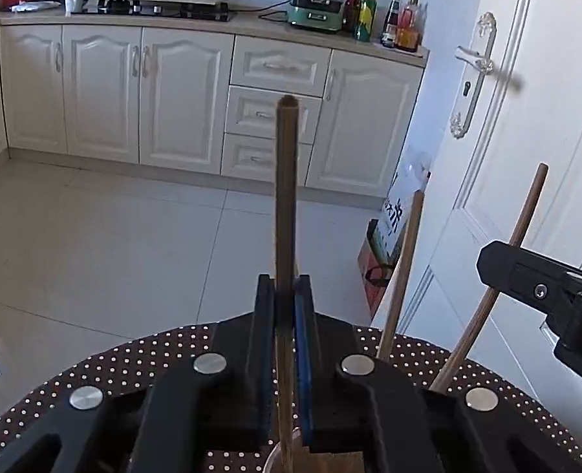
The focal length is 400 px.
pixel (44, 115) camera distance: 1.619 m
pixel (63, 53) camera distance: 1.438 m
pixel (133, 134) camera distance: 1.697 m
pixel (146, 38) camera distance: 1.431 m
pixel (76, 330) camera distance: 1.094 m
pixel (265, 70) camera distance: 1.539 m
